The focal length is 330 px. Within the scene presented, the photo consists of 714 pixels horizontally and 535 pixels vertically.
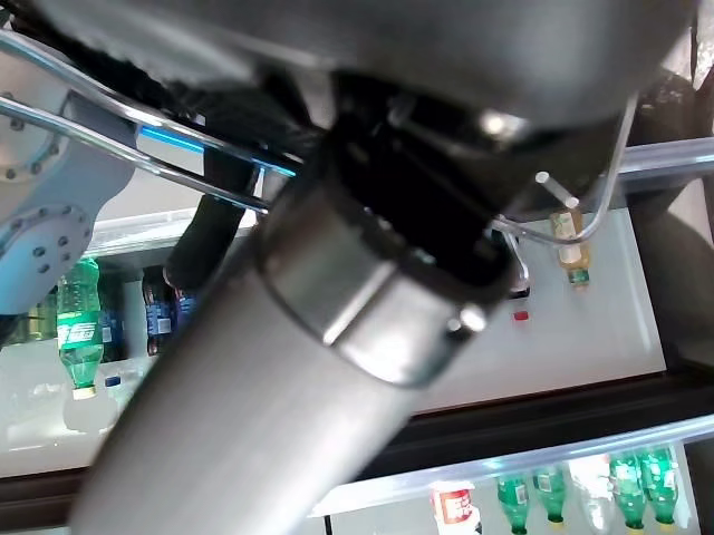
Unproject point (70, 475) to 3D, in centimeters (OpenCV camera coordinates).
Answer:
(-61.7, 40.6, 69.5)

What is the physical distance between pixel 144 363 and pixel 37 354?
0.274 m

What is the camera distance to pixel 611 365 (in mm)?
754

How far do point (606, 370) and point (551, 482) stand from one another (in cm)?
28.0

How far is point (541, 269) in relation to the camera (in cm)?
77.9

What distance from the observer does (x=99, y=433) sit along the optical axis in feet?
2.470

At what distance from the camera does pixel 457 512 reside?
51.9 cm

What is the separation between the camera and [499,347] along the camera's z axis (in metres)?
0.764

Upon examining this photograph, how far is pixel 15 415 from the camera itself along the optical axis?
0.760 metres

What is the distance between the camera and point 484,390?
756mm

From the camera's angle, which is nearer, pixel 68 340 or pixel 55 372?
pixel 68 340

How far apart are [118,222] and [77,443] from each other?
1.889ft

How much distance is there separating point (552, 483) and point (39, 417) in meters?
1.136

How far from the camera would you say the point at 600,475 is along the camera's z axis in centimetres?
55.4

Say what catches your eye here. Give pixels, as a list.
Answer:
- wire handle [590, 227]

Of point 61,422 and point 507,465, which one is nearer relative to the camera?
point 507,465

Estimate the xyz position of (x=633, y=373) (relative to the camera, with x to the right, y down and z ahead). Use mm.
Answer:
(615, 202, 750)
